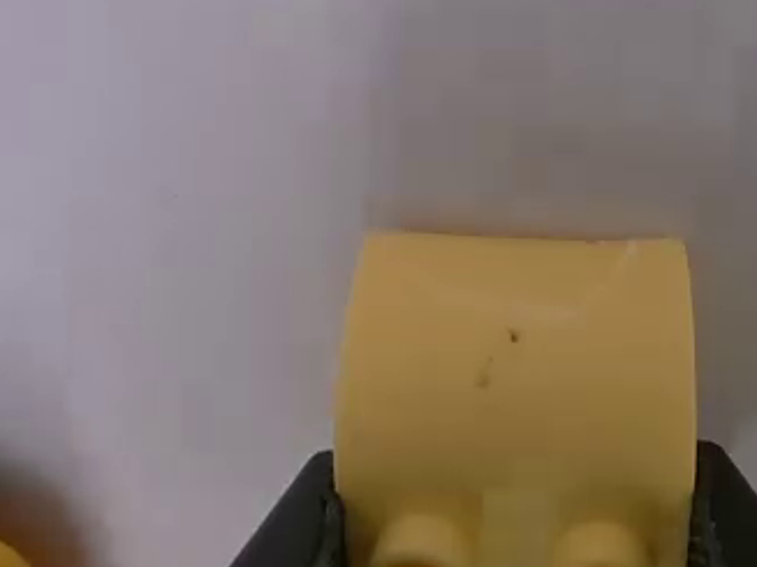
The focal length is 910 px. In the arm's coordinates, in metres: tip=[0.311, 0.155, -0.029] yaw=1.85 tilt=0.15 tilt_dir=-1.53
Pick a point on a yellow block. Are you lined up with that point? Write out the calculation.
Yellow block: at (512, 352)
Going straight down, the gripper lands at: (521, 500)
Gap right in the image: about 0.001 m
Gap up in the image: about 0.024 m
Image right, in the arm's axes = (cos(yaw), sin(yaw)) = (cos(1.85), sin(1.85)) = (-0.276, 0.961)
Image up, in the arm's axes = (-sin(yaw), cos(yaw)) = (-0.961, -0.276)
Move = gap right * image right + gap up * image up = 0.001 * (-0.276, 0.961) + 0.024 * (-0.961, -0.276) = (-0.023, -0.006) m
Target = tip + move = (0.311, 0.155) + (-0.023, -0.006) = (0.288, 0.149) m
Length of the move = sqrt((-0.023)^2 + (-0.006)^2) = 0.024 m
Lined up (within 0.02 m)? 0.024 >= 0.02, so no
